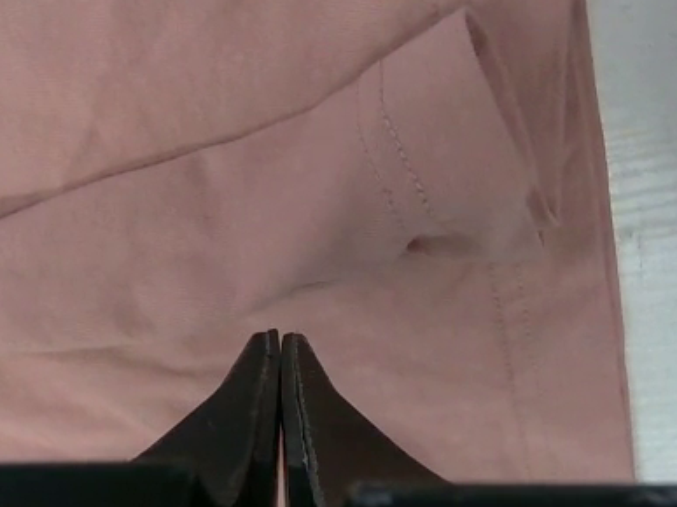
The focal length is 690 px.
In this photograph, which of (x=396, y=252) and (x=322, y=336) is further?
(x=322, y=336)

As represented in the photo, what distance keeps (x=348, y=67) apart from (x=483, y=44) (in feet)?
0.097

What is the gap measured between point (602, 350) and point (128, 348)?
0.126 meters

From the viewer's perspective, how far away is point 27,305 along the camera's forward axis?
0.589 ft

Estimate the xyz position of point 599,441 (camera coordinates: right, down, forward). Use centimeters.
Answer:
(7.0, 5.1, 19.0)

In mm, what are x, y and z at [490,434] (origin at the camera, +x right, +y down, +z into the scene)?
(42, 50, 192)

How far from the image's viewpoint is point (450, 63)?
0.140m

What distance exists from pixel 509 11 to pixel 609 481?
13.1cm

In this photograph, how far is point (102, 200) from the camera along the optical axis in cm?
17.1

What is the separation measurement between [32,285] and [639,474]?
173mm

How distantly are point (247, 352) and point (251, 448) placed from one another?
0.152ft

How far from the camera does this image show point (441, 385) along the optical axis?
0.613 feet

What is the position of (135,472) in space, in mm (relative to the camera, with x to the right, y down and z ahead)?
(-10, 11, 34)

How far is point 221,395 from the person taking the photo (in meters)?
0.105

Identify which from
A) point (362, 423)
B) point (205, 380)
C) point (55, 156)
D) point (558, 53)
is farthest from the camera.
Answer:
point (205, 380)

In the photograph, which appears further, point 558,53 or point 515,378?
point 515,378

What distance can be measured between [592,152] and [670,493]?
0.440ft

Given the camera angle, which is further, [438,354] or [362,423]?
[438,354]

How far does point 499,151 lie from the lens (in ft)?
0.467

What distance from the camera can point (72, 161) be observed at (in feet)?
0.561

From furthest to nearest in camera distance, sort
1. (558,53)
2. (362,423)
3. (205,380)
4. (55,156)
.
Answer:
(205,380), (55,156), (558,53), (362,423)

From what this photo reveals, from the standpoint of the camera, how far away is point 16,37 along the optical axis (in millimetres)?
159

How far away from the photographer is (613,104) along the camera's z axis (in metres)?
0.153
